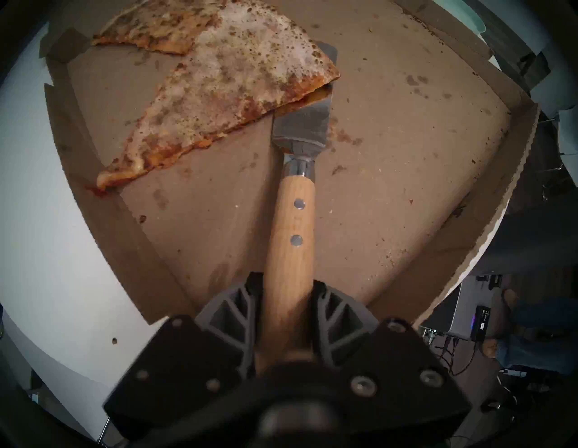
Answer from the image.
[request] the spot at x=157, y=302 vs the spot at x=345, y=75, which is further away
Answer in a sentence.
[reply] Looking at the spot at x=157, y=302 and the spot at x=345, y=75, the one further back is the spot at x=345, y=75.
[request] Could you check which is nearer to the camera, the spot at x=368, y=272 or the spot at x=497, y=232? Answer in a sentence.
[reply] Of the spot at x=497, y=232 and the spot at x=368, y=272, the one nearer the lens is the spot at x=368, y=272.
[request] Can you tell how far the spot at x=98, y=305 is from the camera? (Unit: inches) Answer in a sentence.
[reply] The distance between the lens and the spot at x=98, y=305 is 5.3 inches.
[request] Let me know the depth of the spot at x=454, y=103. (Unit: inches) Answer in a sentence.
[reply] From the lens, the spot at x=454, y=103 is about 8.0 inches away.
